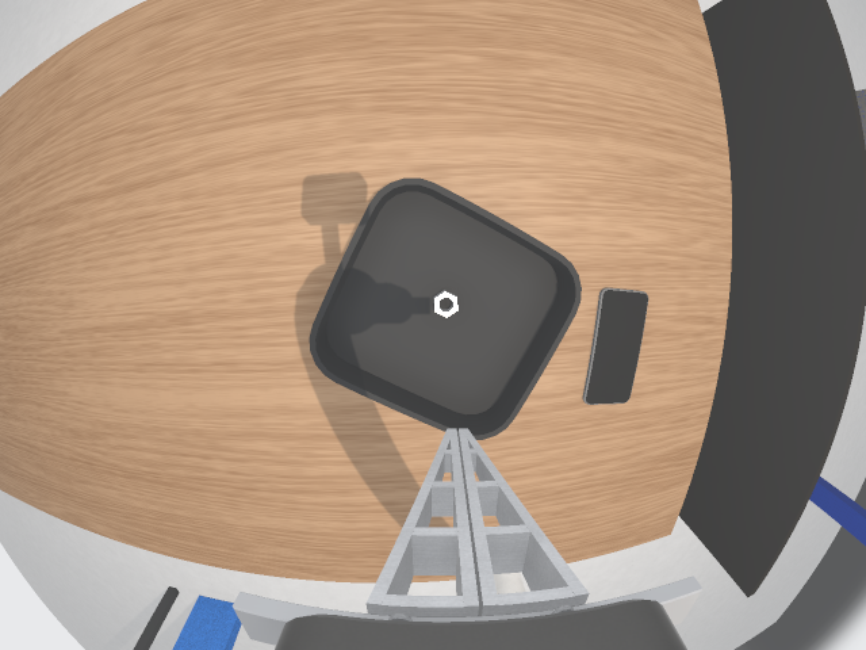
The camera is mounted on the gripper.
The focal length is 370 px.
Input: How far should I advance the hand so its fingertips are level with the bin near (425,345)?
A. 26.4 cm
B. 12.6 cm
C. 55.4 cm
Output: A.
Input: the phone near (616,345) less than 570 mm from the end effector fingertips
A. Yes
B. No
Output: A.
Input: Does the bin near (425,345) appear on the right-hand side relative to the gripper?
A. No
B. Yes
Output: A.
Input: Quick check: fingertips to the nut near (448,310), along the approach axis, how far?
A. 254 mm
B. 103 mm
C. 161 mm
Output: A.
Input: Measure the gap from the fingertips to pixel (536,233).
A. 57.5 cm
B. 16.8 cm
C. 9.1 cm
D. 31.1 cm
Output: D.
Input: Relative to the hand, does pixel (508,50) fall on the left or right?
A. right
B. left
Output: A.
